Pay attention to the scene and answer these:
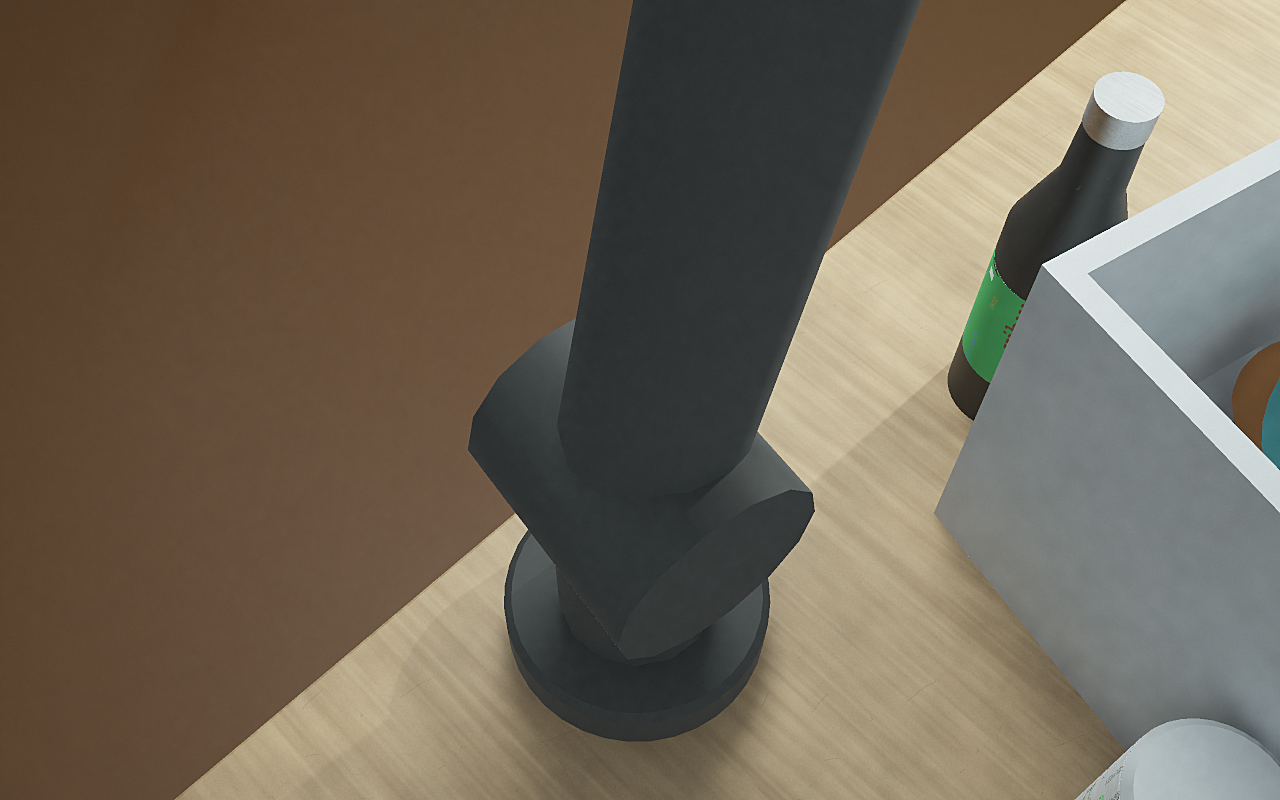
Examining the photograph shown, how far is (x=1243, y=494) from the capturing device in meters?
0.487

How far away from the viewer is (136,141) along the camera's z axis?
197.7 cm

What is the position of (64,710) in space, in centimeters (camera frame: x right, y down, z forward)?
(-66.0, 35.6, 151.5)

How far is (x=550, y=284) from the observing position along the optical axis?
1.843 metres

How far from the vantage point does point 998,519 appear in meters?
0.658

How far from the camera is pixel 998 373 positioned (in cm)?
59.8

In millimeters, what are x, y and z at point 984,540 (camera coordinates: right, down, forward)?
(178, 73, 681)

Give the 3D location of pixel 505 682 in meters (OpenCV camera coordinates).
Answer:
(-0.068, 0.143, 0.666)

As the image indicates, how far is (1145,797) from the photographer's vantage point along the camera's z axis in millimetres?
529

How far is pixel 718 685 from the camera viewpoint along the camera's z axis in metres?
0.630

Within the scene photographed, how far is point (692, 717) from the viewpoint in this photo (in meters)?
0.633

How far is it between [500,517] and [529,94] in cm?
72.8

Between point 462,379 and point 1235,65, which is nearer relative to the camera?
point 1235,65

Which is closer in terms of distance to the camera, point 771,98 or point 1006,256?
point 771,98

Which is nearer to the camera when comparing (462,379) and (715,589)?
(715,589)

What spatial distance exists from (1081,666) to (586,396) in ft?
1.058

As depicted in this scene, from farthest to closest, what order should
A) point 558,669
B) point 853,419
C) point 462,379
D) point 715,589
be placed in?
point 462,379 > point 853,419 > point 558,669 > point 715,589

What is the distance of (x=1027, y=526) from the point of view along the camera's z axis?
63.6cm

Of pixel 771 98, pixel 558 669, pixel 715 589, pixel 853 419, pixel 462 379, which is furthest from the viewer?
pixel 462 379

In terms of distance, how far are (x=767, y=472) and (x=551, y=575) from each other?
18.3 cm

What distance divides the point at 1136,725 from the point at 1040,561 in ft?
0.291

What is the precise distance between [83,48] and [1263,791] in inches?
80.44

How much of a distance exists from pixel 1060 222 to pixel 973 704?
9.53 inches
